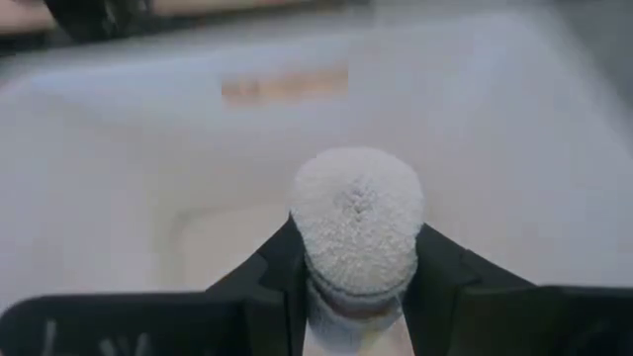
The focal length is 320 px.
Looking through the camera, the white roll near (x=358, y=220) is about 8.6 centimeters away.
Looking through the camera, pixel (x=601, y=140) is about 16.7 centimeters away.
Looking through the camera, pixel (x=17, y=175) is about 16.3 centimeters away.
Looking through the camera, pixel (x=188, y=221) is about 34.7 centimeters away.
